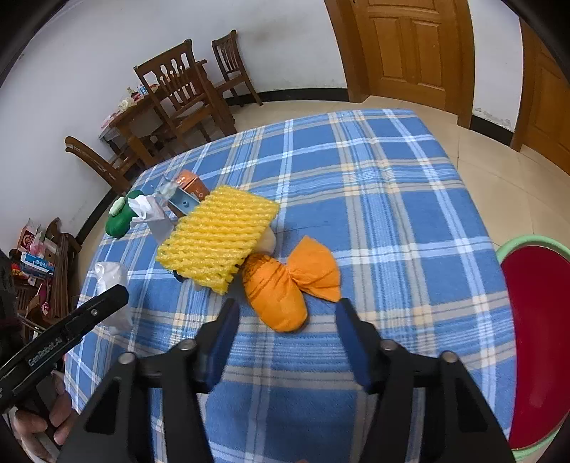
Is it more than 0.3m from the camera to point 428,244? no
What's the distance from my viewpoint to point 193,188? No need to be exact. Around 0.20m.
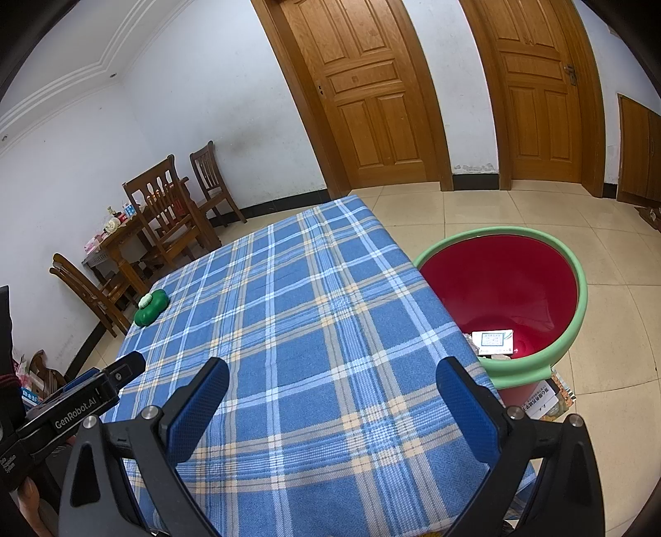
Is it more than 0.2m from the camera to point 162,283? yes
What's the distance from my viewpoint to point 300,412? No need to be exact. Around 0.20m.
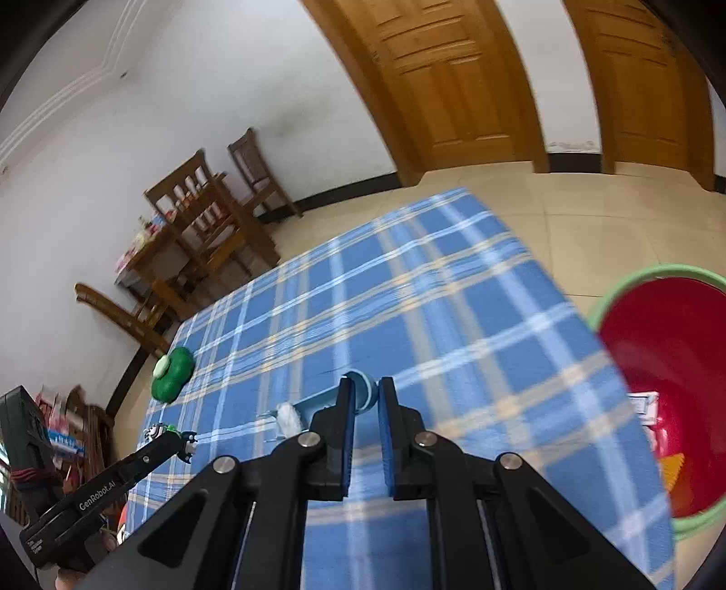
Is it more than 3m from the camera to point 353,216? no
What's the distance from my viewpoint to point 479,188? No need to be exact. Around 1.36m.
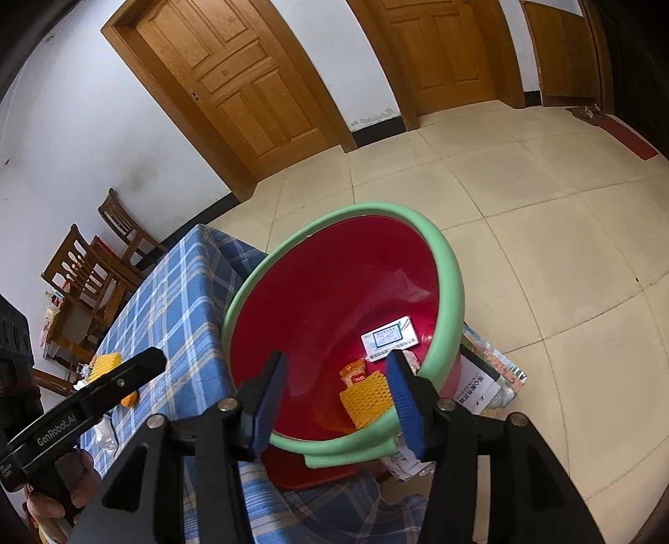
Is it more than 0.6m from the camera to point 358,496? no
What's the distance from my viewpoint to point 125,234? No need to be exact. Around 1.86m.
